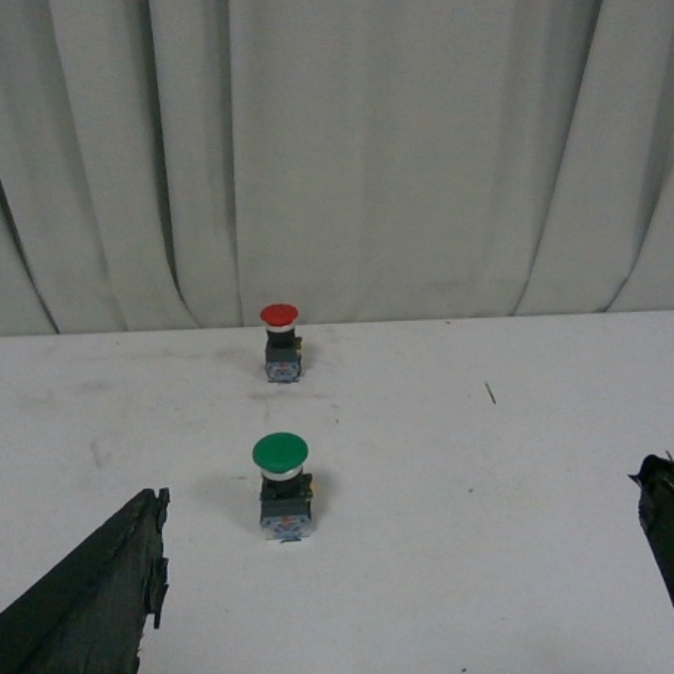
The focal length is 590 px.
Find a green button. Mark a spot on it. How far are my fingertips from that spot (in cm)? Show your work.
Where the fingertips would meet: at (379, 491), depth ≈ 10.0 cm
Green button: at (280, 452), depth ≈ 40.1 cm
Ahead = object depth − fingertip depth = 40.1 − 10.0 = 30.1 cm
Right of the fingertips ≈ -4.4 cm
Down from the fingertips ≈ 4.1 cm
Straight-line distance = √(ahead² + right² + down²) = √(30.1² + (-4.4)² + 4.1²) = 30.7 cm
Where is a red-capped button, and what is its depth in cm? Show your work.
Pixel: (277, 315)
Edge pixels: (261, 314), (298, 314)
Apparent size = 298 − 261 = 37 px
Actual size ≈ 3.7 cm
Depth = focal length × actual size / apparent size = 590 × 3.7 / 37 = 59.0 cm
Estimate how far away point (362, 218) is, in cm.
63.6
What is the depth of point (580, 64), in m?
0.555
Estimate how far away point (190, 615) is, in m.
0.380
